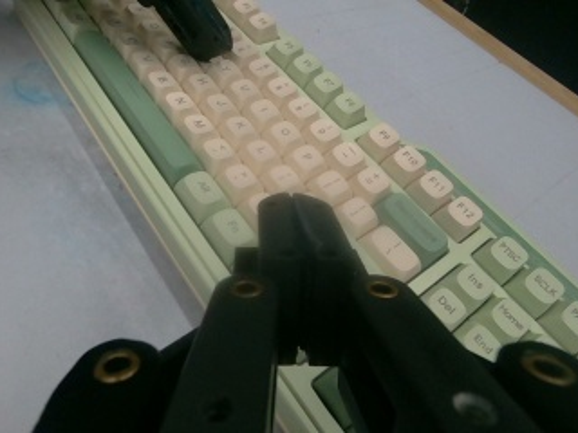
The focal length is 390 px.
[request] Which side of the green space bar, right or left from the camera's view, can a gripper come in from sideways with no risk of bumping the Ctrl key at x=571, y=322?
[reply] left
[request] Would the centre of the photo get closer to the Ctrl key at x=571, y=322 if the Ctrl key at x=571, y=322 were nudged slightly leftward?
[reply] yes
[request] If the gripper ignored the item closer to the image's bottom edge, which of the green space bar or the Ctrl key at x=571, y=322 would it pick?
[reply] the green space bar
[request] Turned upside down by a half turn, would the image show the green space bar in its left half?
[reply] no
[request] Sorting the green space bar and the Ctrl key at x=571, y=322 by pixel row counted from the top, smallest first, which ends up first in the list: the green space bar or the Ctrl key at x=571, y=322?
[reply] the green space bar
